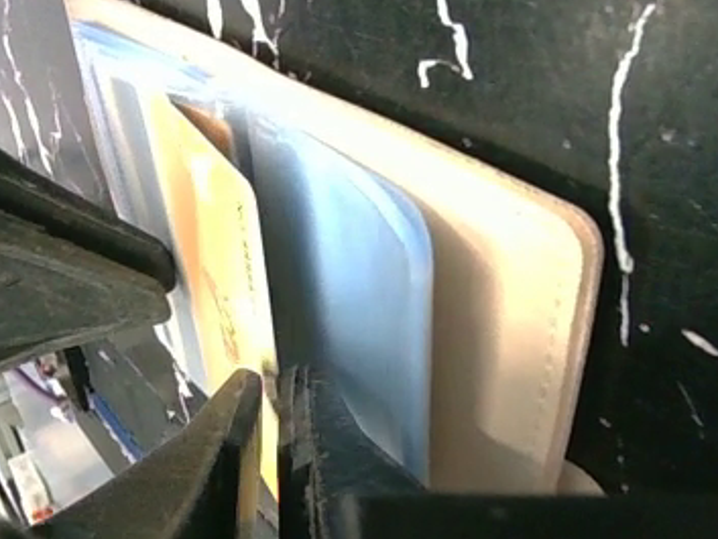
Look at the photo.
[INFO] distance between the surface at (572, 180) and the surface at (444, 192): 1.9 centimeters
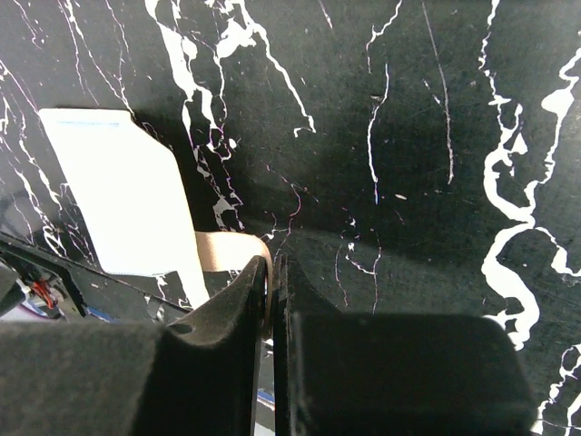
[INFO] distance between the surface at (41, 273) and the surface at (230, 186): 31.1 centimeters
